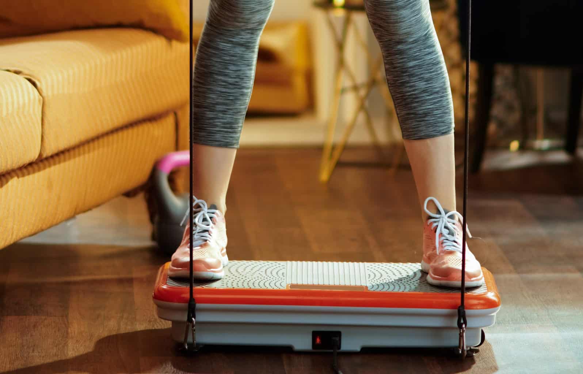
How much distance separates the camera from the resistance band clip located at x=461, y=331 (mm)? 1669 millimeters
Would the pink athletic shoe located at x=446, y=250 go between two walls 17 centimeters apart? yes
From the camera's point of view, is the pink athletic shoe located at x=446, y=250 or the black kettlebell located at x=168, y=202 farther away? the black kettlebell
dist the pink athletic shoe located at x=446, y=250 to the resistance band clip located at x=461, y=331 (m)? 0.144 meters
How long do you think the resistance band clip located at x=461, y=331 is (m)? 0.078 meters
